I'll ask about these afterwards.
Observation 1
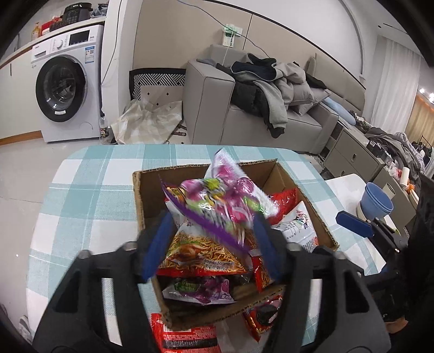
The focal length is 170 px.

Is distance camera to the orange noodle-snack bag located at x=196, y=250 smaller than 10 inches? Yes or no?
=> yes
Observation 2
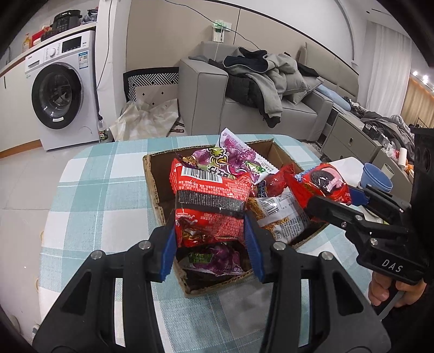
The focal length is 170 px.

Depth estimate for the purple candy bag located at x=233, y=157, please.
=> 9.0 inches
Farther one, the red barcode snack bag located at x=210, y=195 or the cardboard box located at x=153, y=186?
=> the cardboard box
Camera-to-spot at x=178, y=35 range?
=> 58.0 inches
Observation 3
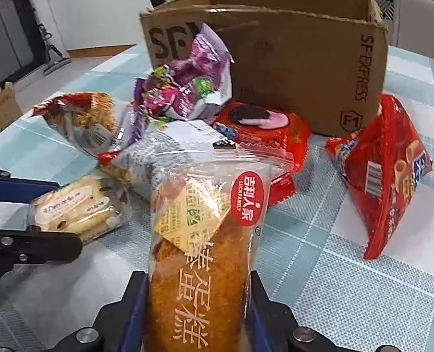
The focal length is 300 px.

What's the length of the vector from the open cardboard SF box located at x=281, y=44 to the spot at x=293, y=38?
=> 0.5 inches
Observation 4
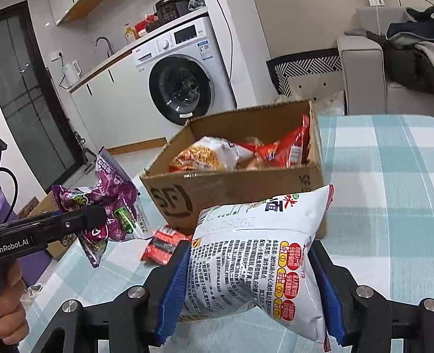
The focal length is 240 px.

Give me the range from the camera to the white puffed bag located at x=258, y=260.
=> 3.6 inches
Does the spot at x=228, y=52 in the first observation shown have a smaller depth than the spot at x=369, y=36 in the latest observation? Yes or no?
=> no
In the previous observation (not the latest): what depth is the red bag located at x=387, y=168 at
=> 5.9 inches
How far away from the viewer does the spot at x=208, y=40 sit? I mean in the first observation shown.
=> 61.2 inches
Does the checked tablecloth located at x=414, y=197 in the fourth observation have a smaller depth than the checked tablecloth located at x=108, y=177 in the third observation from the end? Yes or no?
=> yes
